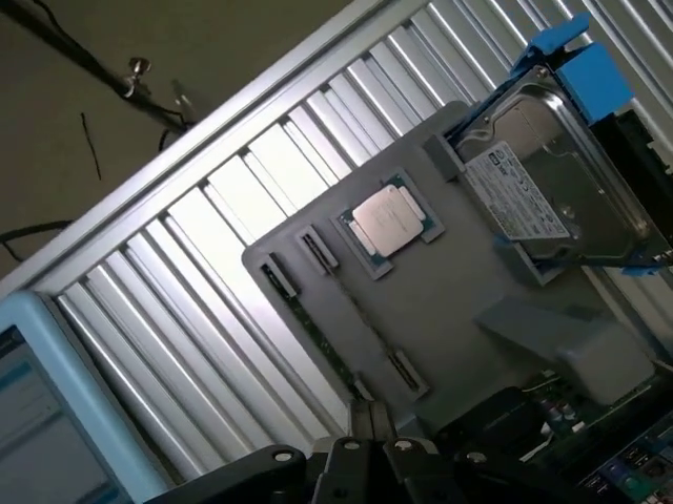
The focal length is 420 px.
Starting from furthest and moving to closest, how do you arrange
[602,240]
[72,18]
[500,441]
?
1. [72,18]
2. [500,441]
3. [602,240]

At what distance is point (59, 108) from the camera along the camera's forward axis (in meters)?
1.194

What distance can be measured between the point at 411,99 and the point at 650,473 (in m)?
0.311

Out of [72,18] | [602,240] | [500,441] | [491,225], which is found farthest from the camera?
[72,18]

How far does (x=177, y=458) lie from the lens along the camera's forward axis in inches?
12.58

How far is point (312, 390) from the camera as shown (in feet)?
1.047

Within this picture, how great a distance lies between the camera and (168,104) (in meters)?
1.148

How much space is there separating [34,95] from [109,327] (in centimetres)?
124.6

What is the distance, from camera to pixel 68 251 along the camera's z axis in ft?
1.039

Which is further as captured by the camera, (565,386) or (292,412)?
(292,412)

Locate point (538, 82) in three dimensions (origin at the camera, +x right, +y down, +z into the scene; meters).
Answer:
(0.085, -0.073, 0.171)

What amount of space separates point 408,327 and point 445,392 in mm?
57

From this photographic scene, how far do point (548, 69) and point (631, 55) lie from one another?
23.0cm

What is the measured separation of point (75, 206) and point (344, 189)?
3.856ft

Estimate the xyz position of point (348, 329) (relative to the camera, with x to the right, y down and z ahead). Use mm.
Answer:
(10, 55, 313)

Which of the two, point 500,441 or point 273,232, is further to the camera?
point 273,232

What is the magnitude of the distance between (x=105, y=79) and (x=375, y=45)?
0.301 meters

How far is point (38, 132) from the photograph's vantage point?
119.6 centimetres

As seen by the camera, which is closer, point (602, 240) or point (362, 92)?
point (602, 240)

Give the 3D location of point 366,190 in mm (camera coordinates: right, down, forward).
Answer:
(23, -50, 312)

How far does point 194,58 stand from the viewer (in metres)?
1.158

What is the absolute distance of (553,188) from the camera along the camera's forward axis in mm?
203

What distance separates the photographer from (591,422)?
0.777ft
